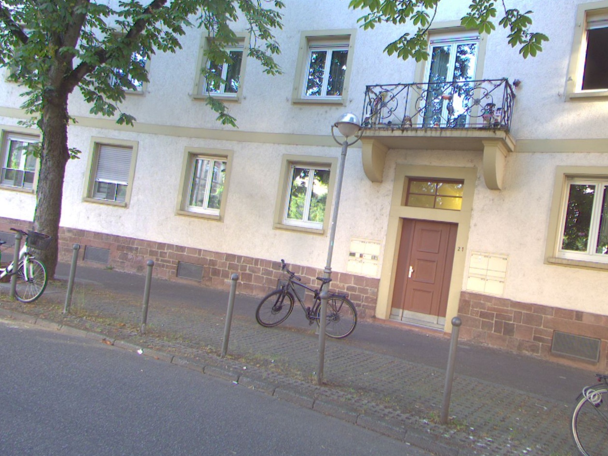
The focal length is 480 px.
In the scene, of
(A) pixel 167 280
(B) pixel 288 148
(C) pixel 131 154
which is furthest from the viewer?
(C) pixel 131 154

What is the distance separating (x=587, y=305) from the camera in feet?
26.1

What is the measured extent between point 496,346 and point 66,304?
24.5 feet

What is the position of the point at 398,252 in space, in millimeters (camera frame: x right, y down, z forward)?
(2132, 533, 10479)

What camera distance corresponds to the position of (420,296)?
10126mm

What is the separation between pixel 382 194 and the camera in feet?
34.9

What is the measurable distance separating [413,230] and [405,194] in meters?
0.81

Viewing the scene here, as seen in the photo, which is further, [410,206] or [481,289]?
[410,206]

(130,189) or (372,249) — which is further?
(130,189)

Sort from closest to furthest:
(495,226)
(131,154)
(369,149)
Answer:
(495,226) < (369,149) < (131,154)

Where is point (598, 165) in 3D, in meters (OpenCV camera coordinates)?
(5.33, -1.11, 8.14)

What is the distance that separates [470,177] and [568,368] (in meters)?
4.01

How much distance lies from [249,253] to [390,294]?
386 cm

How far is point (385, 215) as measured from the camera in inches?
415

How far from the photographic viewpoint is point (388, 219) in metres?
10.5

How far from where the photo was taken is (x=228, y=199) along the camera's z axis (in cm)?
1260

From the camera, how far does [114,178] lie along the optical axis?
46.5 feet

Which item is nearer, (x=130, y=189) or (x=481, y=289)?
(x=481, y=289)

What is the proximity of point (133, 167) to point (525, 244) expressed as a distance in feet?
34.1

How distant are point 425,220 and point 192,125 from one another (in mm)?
6906

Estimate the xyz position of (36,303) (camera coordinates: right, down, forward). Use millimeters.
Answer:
(-4323, 1197, 8242)

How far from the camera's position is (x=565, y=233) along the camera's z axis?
852cm

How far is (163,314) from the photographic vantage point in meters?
8.57
